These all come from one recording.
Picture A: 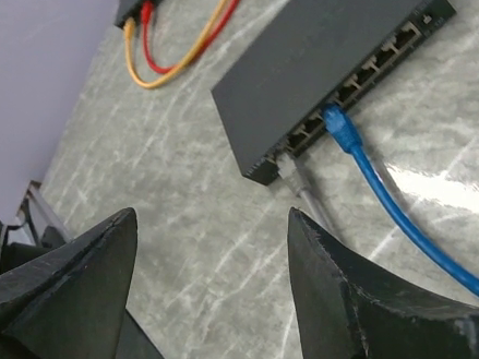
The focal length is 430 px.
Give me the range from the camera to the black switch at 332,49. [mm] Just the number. 267
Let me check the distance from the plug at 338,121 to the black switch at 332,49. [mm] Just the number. 48
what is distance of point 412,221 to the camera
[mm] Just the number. 223
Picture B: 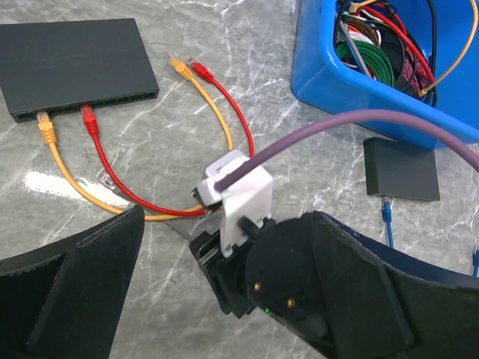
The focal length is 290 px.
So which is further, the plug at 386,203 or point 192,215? plug at 386,203
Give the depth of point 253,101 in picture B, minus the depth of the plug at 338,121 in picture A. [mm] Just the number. 190
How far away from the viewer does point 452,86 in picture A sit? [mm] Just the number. 228
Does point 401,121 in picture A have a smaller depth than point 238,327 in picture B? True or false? True.
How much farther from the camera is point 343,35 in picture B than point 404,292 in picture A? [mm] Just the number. 375
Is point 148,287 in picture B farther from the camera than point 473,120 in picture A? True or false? True.
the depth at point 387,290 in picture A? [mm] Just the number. 80
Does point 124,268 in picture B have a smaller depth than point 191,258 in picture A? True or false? True.
